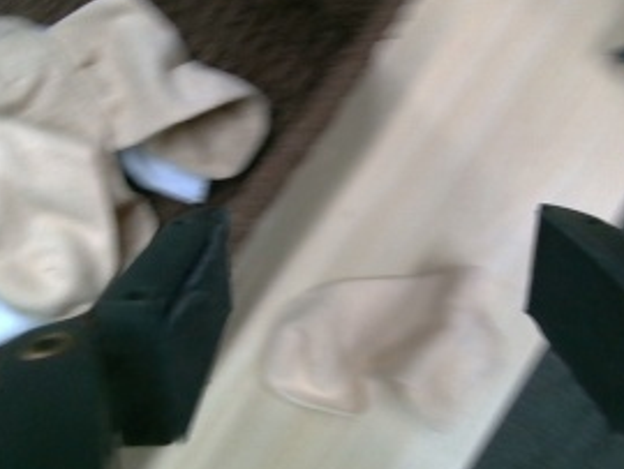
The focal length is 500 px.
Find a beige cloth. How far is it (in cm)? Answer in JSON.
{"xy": [396, 331], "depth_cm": 30.5}
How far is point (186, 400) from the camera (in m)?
0.073
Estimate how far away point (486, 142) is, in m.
0.323
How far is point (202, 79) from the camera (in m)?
0.256
